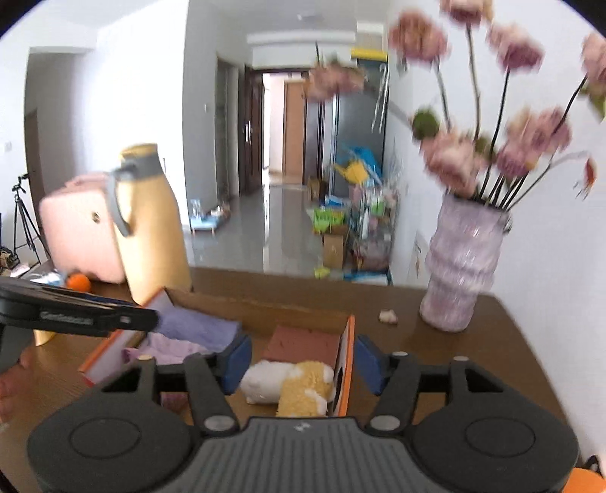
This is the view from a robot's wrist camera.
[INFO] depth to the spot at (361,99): 240 centimeters
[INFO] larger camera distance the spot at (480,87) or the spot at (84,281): the spot at (480,87)
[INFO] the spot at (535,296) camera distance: 44 centimeters
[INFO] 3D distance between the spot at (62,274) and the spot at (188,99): 256 centimeters
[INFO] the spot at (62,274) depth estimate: 49 centimeters
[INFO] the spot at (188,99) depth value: 226 centimeters
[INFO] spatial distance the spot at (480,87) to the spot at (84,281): 124 centimeters
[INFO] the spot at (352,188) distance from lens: 256 centimeters
